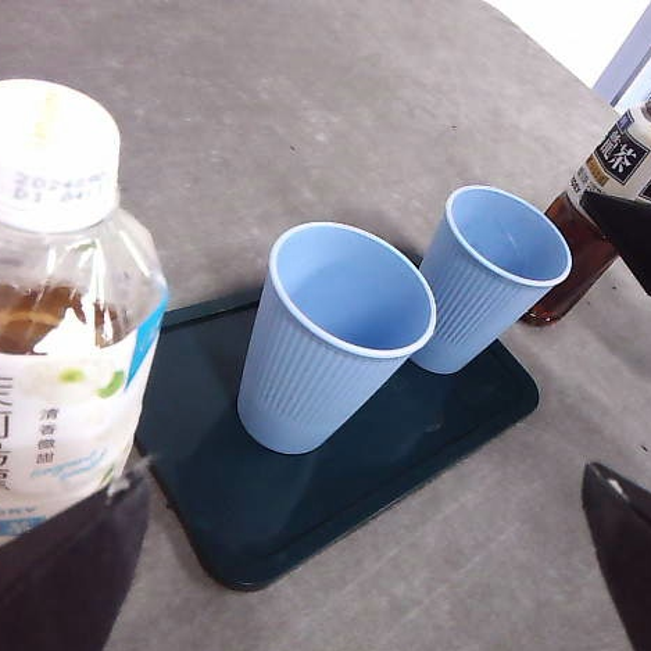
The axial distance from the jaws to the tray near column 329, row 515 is 0.173 meters.
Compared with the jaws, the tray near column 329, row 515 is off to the left.
